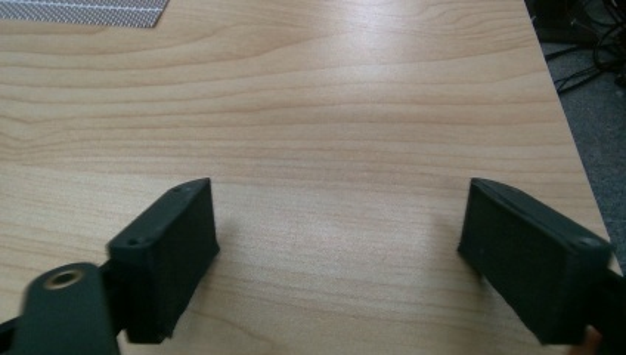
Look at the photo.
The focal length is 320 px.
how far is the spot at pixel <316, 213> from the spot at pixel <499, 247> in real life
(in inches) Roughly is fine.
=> 2 in
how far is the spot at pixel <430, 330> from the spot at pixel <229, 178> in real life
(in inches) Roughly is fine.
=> 3 in
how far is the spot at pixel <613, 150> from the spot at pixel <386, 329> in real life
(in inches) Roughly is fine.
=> 43 in
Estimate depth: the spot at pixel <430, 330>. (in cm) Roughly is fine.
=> Close to 9 cm.
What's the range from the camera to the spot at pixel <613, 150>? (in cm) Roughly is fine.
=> I'd estimate 86 cm.
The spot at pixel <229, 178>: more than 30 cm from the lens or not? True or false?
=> False
